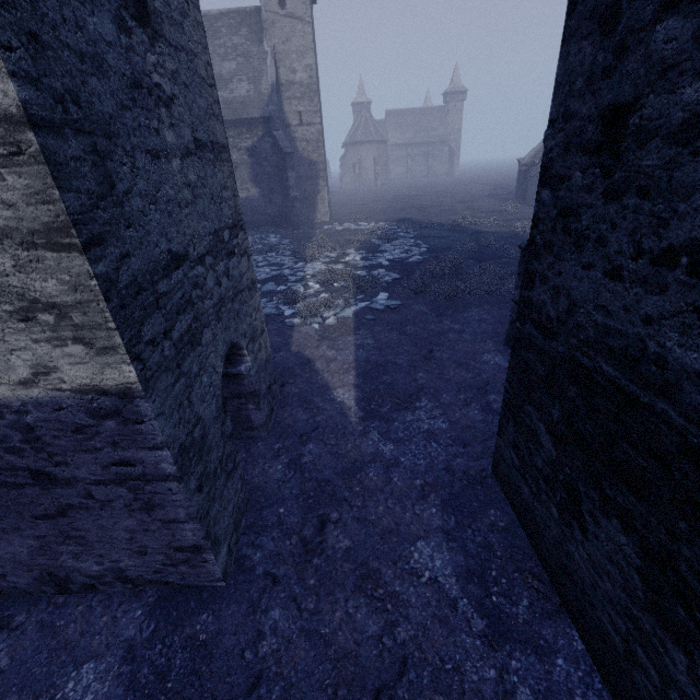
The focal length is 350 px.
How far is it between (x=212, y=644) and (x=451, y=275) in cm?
1175

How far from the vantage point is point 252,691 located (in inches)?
116

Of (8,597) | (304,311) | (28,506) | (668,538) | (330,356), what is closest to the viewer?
(668,538)

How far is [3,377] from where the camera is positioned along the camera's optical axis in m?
2.44

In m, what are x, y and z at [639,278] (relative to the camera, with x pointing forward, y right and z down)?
(2.12, 1.75, -0.43)

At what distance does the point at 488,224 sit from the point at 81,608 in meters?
22.9

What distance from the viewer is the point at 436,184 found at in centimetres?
5681

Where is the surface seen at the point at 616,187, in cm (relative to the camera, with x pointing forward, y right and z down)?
(225, 171, -104)

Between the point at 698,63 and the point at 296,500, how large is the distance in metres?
5.03

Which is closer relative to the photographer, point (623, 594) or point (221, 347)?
point (623, 594)

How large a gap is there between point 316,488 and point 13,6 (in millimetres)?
4821

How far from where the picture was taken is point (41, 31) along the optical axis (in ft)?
6.05

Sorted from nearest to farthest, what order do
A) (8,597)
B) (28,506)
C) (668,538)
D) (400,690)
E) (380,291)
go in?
1. (668,538)
2. (400,690)
3. (28,506)
4. (8,597)
5. (380,291)

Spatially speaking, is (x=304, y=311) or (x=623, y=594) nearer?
(x=623, y=594)

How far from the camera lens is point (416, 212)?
93.3ft

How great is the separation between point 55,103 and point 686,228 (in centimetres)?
341

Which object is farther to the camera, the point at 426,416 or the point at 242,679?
the point at 426,416

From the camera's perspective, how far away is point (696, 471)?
6.06ft

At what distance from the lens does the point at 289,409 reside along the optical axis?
20.8ft

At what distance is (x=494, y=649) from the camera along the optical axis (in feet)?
10.1

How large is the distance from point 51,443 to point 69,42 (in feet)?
8.87

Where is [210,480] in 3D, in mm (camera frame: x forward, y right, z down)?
(3492, -1391, 1304)

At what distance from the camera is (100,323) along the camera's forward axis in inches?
88.7
